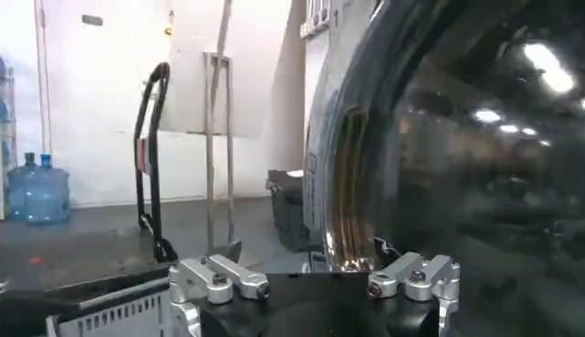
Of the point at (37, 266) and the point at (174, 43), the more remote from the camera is the point at (174, 43).
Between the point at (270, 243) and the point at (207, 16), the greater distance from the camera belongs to the point at (270, 243).
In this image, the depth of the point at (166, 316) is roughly 0.83 meters.
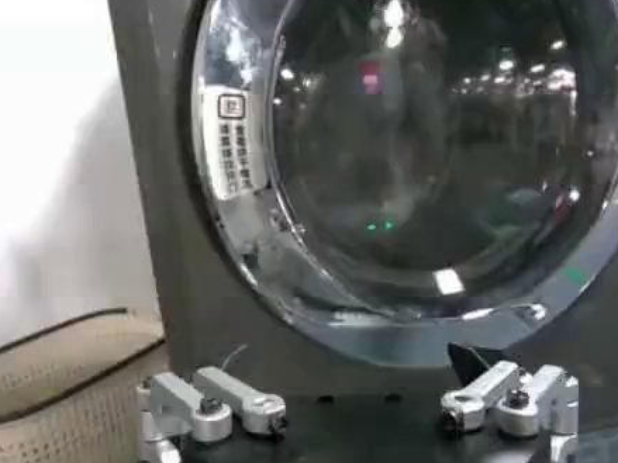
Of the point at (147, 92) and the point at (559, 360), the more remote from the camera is the point at (559, 360).
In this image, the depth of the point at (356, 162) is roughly 0.57 meters.
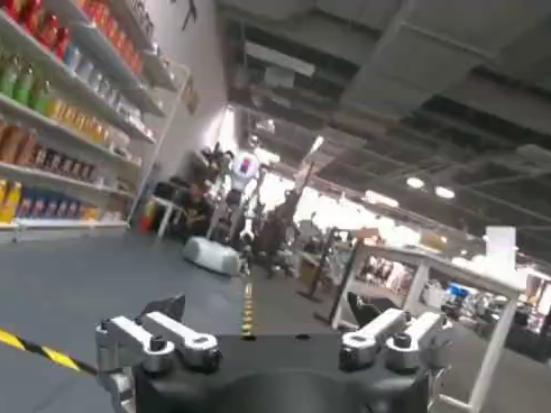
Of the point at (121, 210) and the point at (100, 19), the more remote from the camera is the point at (121, 210).
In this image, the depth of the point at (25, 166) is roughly 2.07 meters.
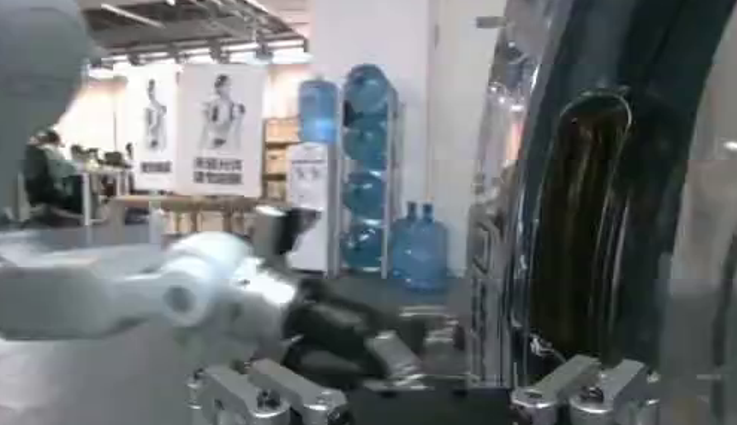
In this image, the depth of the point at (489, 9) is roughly 3.40 meters.
